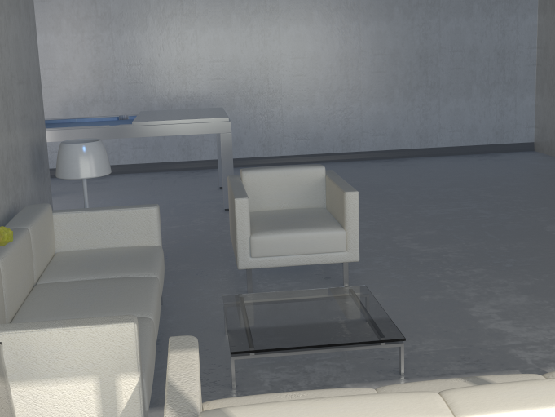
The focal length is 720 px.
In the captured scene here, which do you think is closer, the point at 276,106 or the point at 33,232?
the point at 33,232

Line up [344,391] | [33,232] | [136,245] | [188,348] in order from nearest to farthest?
[188,348] → [344,391] → [33,232] → [136,245]

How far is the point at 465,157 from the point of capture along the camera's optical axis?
9.05 m

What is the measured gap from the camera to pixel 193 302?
4.29 metres

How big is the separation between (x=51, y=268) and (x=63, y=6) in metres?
5.44

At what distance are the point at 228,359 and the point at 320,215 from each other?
1.47 metres

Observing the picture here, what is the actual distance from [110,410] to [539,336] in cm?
222

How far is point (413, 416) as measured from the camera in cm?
164

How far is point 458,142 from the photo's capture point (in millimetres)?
9257

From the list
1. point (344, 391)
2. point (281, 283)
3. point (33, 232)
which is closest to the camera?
point (344, 391)

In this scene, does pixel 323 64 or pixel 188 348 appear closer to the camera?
pixel 188 348

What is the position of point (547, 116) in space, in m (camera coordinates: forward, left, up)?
(8.98, -3.33, 1.14)

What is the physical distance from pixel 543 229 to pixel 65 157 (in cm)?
359

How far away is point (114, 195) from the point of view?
752 centimetres

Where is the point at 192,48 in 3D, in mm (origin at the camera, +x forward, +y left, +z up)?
(8604, 1020, 1923)

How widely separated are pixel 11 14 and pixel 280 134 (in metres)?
4.96

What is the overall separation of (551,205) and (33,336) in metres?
5.17

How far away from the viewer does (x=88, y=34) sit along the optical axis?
332 inches

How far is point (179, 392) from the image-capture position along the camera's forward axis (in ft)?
6.25

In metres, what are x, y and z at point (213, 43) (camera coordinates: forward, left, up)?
(8.62, 0.77, 1.98)

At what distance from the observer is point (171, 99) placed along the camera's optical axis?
8.71m

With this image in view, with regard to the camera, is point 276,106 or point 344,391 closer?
point 344,391

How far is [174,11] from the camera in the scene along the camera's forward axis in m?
8.48
